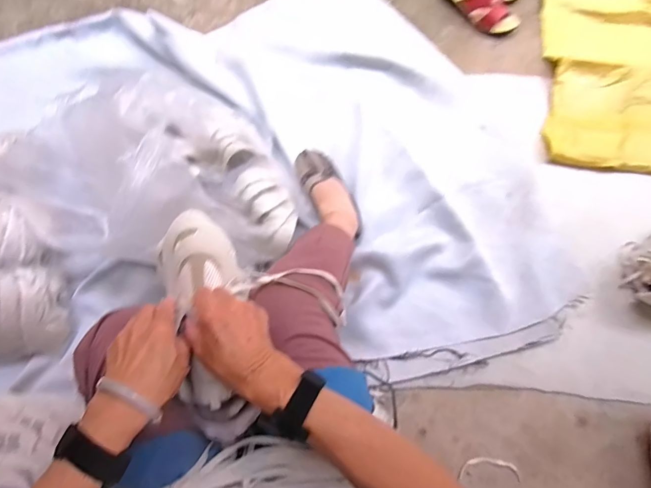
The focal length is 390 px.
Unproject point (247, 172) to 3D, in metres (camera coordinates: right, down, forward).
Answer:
(-0.153, -0.138, 0.747)

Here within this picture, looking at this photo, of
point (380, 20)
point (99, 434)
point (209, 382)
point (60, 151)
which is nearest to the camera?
point (99, 434)

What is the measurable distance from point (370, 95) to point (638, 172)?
66.7 cm

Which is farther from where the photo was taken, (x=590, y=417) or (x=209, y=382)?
(x=590, y=417)

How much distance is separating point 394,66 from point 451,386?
0.778m

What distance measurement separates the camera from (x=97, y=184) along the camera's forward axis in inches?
28.26

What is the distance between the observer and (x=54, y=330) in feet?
2.429

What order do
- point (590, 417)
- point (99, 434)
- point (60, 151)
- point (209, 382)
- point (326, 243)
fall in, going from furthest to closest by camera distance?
point (590, 417)
point (60, 151)
point (326, 243)
point (209, 382)
point (99, 434)

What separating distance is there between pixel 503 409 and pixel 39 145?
3.488ft

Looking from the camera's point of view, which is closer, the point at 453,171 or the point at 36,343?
the point at 36,343

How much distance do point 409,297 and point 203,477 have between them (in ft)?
1.859

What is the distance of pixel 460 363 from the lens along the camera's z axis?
2.775 ft

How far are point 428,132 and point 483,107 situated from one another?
7.39 inches

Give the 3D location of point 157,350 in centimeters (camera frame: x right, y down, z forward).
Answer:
(-16.2, 10.2, 36.3)

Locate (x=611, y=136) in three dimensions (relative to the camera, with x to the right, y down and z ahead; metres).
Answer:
(0.690, -0.262, 1.053)

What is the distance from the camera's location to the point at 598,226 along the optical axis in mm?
978

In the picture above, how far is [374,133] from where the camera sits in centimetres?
93.3

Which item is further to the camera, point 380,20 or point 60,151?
point 380,20

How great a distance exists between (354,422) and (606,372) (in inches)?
31.18

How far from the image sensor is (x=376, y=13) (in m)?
1.079

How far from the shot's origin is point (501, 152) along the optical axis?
3.325 ft

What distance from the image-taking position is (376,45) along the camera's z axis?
1.054m

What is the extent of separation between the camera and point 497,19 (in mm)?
1113
